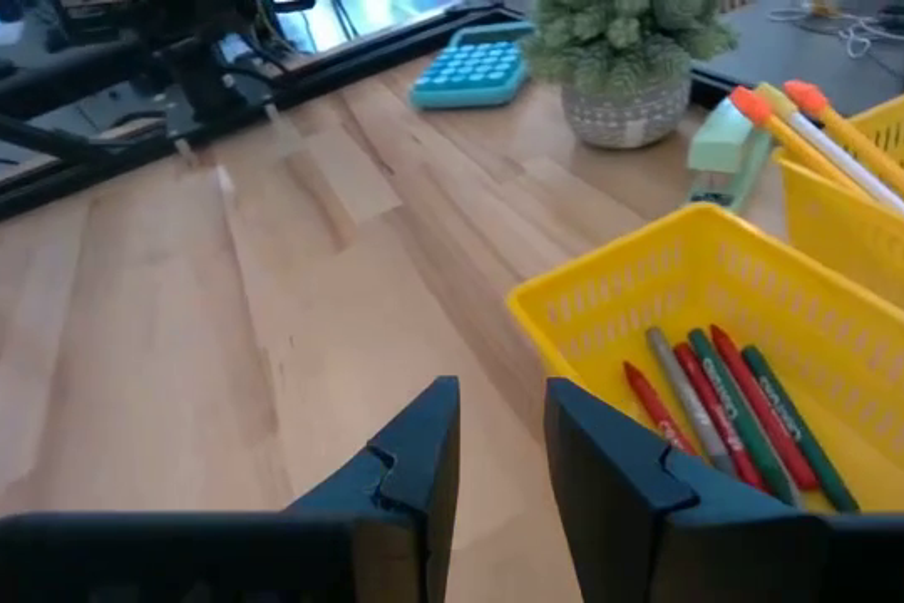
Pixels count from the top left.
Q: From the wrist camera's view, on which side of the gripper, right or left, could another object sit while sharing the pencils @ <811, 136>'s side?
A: Right
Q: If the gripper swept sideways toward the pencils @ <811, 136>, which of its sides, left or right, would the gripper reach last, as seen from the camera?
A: Right
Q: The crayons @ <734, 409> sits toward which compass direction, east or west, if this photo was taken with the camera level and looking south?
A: West
